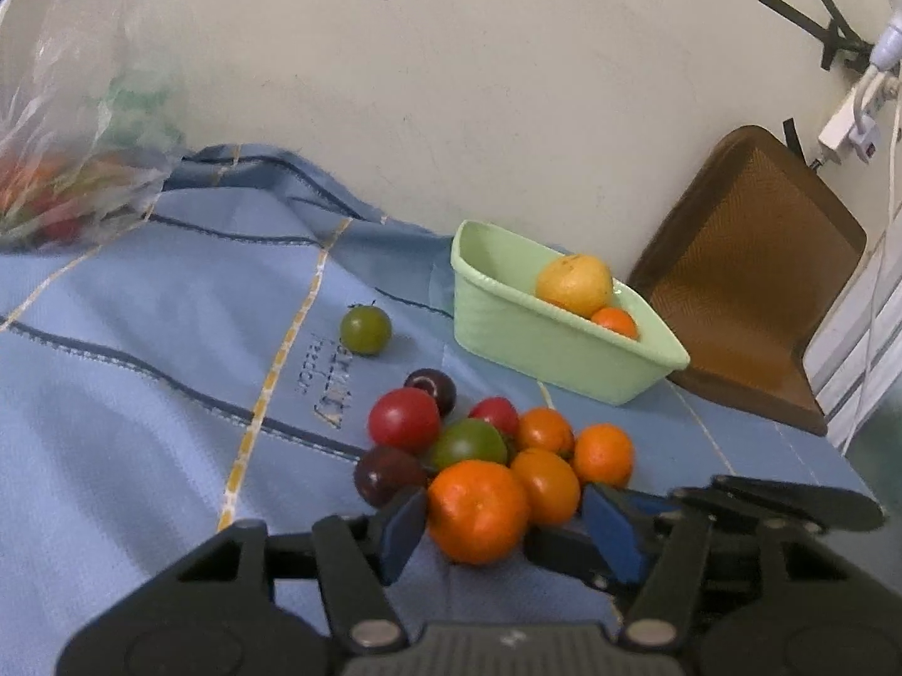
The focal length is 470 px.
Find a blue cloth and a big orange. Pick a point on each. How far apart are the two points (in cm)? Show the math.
Blue cloth: at (157, 343), depth ~ 17.3 cm
Big orange: at (476, 512), depth ~ 15.5 cm
Difference across the image ~ 16.8 cm
Depth difference = 17.3 - 15.5 = 1.8 cm
Straight-line distance = sqrt(difference across the image**2 + depth difference**2) = sqrt(16.8**2 + 1.8**2) = 16.9 cm
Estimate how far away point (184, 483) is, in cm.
13.3
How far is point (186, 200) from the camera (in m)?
0.268
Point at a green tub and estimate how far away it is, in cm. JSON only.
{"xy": [551, 343], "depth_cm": 28.3}
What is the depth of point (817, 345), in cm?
66.0
